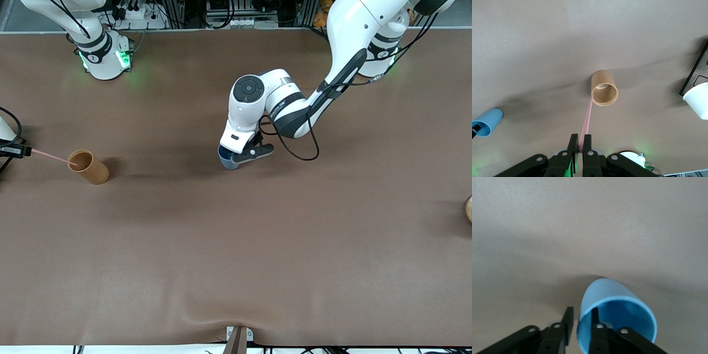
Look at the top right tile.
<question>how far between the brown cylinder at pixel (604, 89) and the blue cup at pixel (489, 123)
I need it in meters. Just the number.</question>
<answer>0.443</answer>
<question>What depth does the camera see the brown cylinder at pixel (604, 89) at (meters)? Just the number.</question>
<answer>0.548</answer>
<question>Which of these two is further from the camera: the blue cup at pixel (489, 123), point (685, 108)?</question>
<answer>point (685, 108)</answer>
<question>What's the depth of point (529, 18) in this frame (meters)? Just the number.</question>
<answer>0.456</answer>
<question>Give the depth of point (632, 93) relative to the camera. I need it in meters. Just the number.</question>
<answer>0.576</answer>
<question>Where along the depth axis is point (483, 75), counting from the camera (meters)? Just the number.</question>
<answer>0.540</answer>
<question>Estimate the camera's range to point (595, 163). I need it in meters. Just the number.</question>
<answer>0.101</answer>
